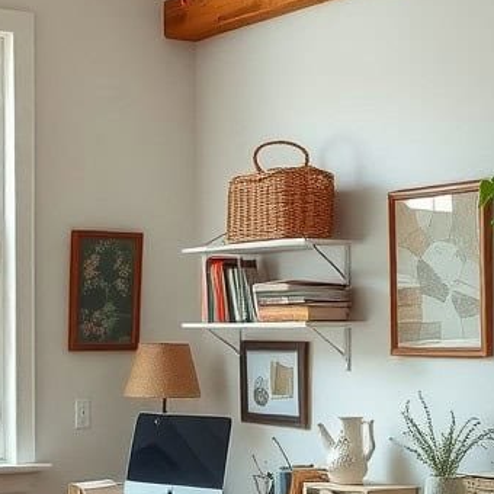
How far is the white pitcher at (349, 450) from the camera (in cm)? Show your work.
Endpoints: (345, 416), (345, 484)
Real size ≈ 21.5 cm
Size in pixels = 484 − 416 = 68 px
Focal length ≈ 1470 px
Depth = focal length × real size ÷ size in pixels = 1470 × 21.5 ÷ 68 = 464.8 cm
